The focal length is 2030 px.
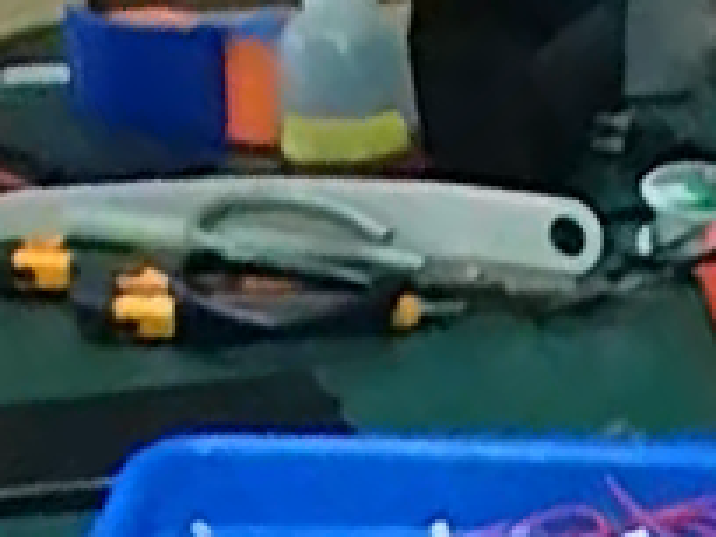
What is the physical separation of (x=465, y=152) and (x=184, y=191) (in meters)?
0.132

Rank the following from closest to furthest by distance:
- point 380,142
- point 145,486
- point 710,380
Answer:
point 145,486
point 710,380
point 380,142

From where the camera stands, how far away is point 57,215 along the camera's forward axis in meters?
0.870

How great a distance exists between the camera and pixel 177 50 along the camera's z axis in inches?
40.26

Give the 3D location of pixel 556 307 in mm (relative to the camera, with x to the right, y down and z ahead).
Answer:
(79, 15, 807)

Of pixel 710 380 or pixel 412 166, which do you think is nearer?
pixel 710 380

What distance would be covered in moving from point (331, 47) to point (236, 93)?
0.107m

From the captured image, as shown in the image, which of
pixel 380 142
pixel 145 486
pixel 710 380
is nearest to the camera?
pixel 145 486

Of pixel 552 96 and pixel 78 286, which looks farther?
pixel 552 96

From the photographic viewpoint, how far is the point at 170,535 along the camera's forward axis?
659 mm

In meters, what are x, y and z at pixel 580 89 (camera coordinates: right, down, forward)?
(0.108, -0.087, 0.981)

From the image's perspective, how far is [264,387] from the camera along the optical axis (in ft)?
2.555

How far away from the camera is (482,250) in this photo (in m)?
0.825

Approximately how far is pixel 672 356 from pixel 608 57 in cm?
24.5

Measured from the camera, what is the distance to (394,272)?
0.831 m

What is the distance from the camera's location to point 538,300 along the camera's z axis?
811 mm

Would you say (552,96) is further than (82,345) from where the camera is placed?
Yes

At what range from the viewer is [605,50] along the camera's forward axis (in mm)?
984

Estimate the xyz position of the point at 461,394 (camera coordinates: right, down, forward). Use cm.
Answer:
(4.1, 5.0, 79.6)

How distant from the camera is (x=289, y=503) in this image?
673 millimetres

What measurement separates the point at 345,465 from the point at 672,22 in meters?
0.433

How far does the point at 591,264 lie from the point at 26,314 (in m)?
0.236
